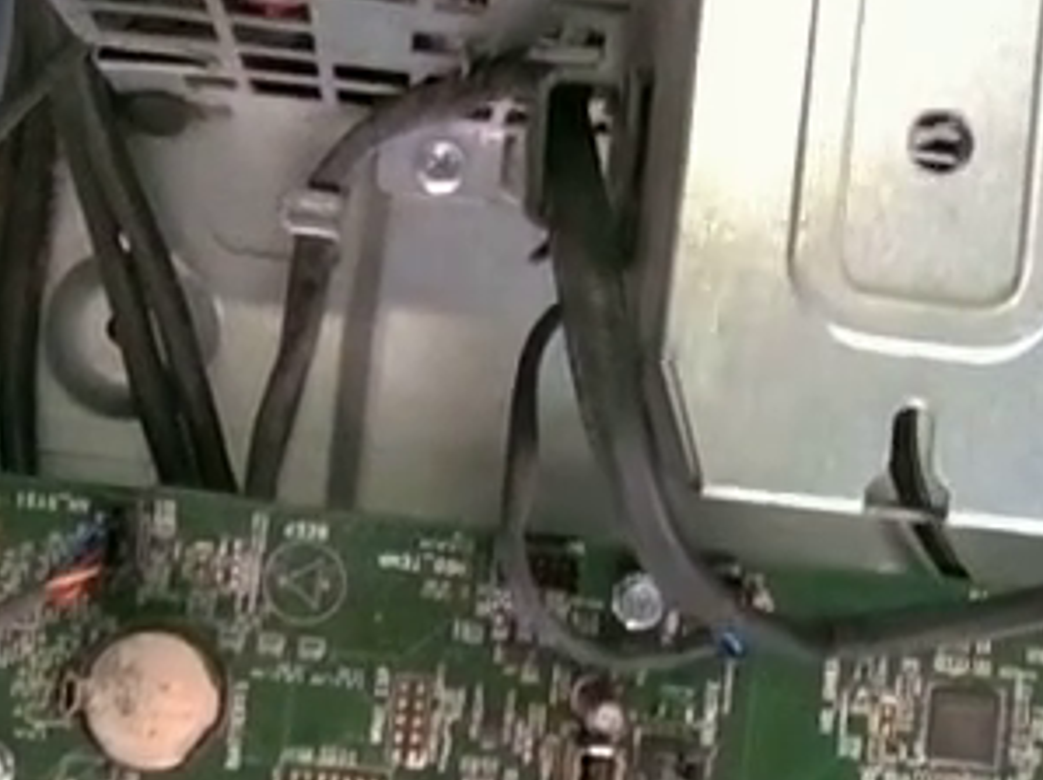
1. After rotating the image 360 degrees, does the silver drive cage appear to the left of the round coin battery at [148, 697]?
no
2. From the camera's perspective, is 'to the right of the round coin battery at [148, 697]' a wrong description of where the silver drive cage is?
no
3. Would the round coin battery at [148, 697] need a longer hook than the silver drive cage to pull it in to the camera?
yes
